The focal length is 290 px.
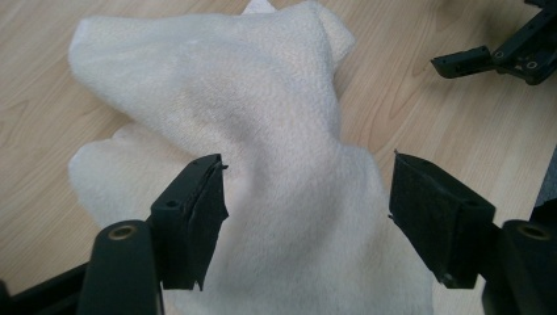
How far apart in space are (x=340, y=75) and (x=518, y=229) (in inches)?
8.44

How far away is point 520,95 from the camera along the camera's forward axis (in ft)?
0.844

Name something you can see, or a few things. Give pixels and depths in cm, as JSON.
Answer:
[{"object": "cream towel", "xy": [263, 151], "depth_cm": 17.6}]

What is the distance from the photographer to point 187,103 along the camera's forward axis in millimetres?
184

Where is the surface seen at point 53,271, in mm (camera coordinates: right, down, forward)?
(-169, 85, 212)

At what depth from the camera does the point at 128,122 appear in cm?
24.1

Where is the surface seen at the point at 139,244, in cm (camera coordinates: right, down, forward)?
(-3.0, 1.9, 6.1)

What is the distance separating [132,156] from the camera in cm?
21.6

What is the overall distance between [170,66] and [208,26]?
0.045 m

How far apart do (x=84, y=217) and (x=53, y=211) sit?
0.085 ft

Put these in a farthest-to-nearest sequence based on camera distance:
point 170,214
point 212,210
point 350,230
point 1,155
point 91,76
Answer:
point 1,155 → point 91,76 → point 350,230 → point 212,210 → point 170,214

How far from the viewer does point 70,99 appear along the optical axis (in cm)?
24.7

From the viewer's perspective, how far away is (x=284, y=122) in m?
0.175

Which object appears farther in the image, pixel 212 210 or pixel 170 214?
pixel 212 210

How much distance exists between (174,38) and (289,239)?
162 mm

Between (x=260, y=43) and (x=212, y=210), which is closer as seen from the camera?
(x=212, y=210)

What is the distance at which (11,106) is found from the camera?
9.62 inches

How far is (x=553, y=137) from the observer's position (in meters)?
0.247
